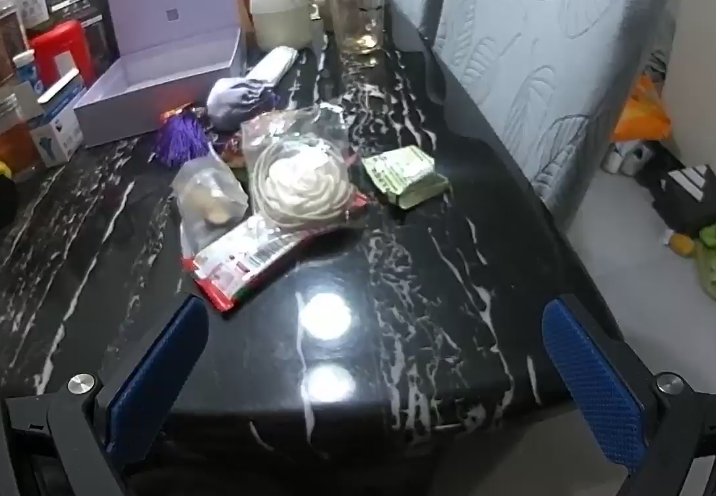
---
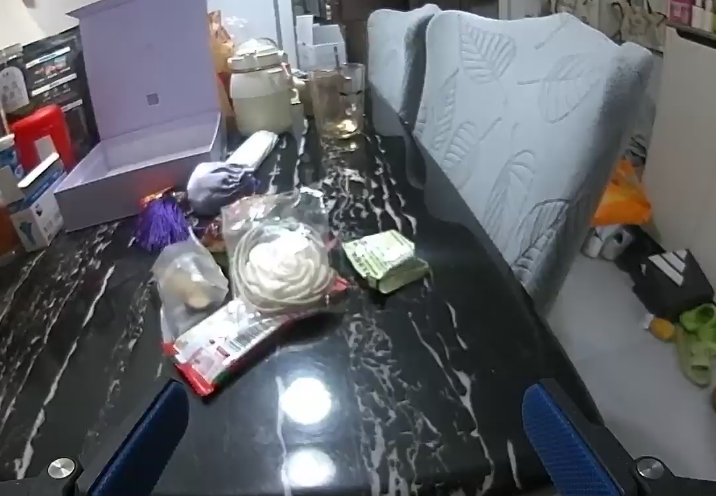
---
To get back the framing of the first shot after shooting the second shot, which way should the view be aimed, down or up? down
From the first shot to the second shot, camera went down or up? up
